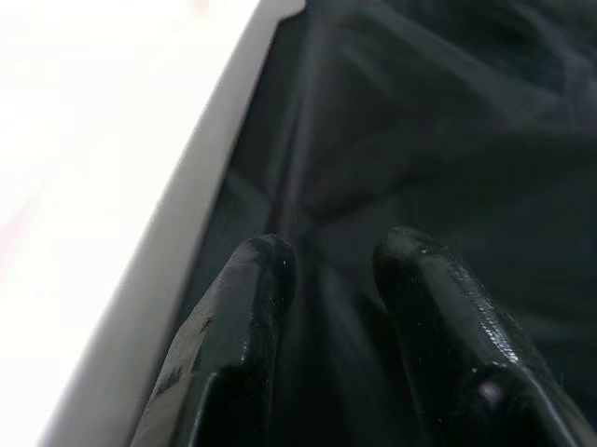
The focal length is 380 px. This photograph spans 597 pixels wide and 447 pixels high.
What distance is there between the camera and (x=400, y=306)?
0.249 ft

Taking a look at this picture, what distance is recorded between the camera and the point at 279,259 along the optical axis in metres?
0.081

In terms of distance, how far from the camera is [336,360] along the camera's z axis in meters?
0.101

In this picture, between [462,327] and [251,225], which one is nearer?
[462,327]

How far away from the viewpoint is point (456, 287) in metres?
0.066

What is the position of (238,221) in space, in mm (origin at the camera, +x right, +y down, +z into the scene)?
(-24, 0, 140)

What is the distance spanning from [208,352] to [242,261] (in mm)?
23

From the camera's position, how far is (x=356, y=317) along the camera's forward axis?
109mm

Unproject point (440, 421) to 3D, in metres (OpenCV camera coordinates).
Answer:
(0.023, 0.033, 0.062)

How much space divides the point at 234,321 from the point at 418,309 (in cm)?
3.3

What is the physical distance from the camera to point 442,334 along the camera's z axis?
6.1 centimetres

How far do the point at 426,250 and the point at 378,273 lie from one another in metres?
0.016

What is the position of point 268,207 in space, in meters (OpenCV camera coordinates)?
(-0.013, -0.006, 0.147)

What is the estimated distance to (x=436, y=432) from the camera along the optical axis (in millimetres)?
63

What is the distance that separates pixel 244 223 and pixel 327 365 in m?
0.061

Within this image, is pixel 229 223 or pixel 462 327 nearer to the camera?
pixel 462 327

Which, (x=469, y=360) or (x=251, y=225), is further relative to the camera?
(x=251, y=225)

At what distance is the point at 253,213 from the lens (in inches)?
5.64

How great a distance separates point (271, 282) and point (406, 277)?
0.027 m

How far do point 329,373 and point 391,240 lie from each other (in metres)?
0.041

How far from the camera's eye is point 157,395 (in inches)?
2.28
